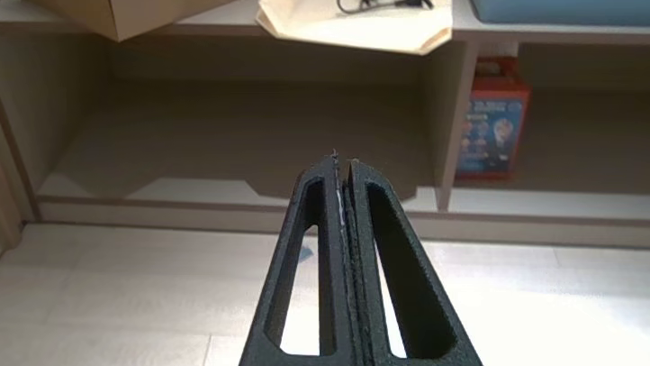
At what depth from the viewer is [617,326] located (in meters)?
0.969

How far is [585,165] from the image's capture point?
1.206 m

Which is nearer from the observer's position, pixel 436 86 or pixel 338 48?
pixel 436 86

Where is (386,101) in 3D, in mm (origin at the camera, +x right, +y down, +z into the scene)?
(143, -192, 1388)

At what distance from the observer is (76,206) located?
3.615 ft

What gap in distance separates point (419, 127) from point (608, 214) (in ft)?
1.369

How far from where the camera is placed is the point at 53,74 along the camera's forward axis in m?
1.154

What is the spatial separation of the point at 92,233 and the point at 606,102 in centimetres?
118.6

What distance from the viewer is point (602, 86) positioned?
144.8cm

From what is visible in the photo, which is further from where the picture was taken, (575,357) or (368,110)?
(368,110)

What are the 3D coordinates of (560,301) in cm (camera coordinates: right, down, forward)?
(40.3, 20.4, 101.1)

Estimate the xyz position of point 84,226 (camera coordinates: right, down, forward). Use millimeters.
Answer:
(-479, 86, 1122)

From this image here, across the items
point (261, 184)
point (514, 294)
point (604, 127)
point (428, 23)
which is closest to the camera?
point (428, 23)

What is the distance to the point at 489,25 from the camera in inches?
35.15

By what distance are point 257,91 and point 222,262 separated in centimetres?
51.4

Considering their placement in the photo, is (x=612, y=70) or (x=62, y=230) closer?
(x=62, y=230)

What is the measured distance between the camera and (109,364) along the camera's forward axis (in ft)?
2.868

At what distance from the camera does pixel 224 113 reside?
133.2cm

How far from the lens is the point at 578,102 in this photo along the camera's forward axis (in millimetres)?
1396

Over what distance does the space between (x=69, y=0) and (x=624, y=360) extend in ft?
3.327

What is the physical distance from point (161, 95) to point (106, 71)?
0.158m

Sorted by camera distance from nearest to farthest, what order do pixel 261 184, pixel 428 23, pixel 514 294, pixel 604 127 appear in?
pixel 428 23, pixel 514 294, pixel 261 184, pixel 604 127

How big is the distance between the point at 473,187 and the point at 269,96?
1.751ft
